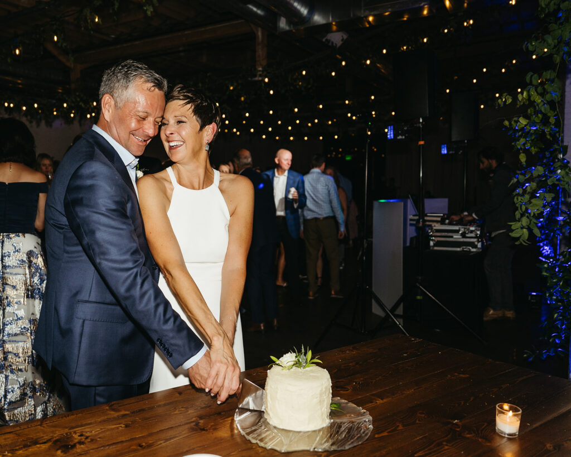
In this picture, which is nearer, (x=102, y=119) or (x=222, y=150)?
(x=102, y=119)

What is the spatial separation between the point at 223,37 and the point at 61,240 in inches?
252

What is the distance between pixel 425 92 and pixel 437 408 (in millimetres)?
3649

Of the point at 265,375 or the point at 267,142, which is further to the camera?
the point at 267,142

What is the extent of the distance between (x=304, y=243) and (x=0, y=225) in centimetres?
534

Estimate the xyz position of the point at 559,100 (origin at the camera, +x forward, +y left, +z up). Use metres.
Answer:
(2.37, -1.42, 0.67)

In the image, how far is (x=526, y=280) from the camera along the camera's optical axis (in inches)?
255

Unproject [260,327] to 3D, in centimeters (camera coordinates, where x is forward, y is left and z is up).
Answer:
(464, 26, -101)

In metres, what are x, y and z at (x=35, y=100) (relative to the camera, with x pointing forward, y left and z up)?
(9.59, 5.24, 2.68)

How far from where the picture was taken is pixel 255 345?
426 centimetres

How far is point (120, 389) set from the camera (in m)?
1.49

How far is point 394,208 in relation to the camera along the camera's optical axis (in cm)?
502

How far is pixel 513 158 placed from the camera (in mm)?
11805

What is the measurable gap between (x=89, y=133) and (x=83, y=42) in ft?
27.5

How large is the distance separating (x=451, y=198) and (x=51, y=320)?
13.1 meters

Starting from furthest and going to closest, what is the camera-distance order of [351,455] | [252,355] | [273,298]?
[273,298], [252,355], [351,455]

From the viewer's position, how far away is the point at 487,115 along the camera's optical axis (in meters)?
12.1

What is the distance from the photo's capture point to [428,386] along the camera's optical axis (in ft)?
4.41

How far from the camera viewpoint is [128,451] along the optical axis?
98 cm

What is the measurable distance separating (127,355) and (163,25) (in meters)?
7.09

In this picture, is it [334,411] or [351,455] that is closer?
[351,455]

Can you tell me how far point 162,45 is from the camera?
7.51 meters

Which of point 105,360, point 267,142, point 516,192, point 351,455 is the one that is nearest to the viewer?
point 351,455
